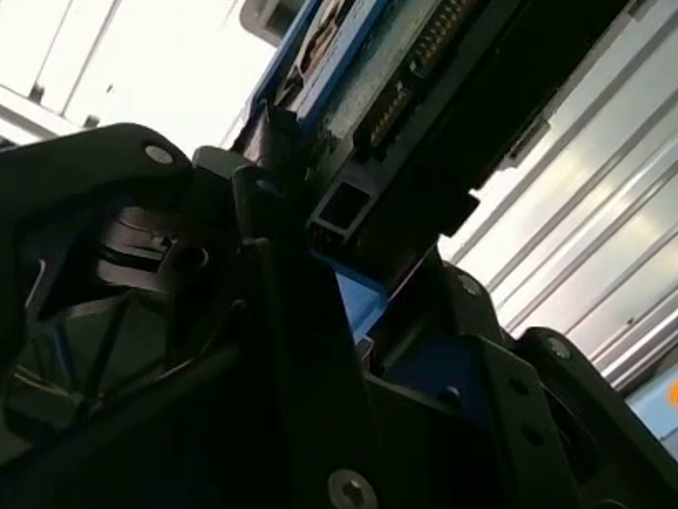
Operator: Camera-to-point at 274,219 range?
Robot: ~0.107 m
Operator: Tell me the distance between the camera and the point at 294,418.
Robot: ~0.071 m
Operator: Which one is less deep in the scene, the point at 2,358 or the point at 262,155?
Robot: the point at 2,358
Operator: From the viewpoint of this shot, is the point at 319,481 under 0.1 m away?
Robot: yes
